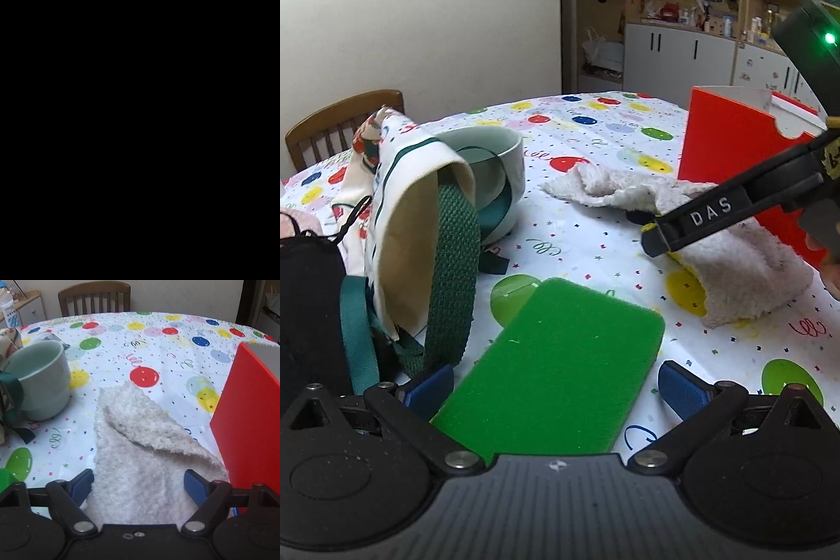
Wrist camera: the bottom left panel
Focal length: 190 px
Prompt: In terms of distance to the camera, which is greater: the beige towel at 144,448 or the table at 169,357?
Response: the table

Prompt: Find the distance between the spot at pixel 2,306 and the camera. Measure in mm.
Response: 338 mm

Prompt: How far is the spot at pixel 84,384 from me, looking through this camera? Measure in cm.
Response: 25.6 cm

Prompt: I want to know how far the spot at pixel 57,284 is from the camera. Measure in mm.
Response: 843 mm

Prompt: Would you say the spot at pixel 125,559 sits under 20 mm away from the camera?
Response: no

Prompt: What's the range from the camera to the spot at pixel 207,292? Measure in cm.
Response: 92.0 cm

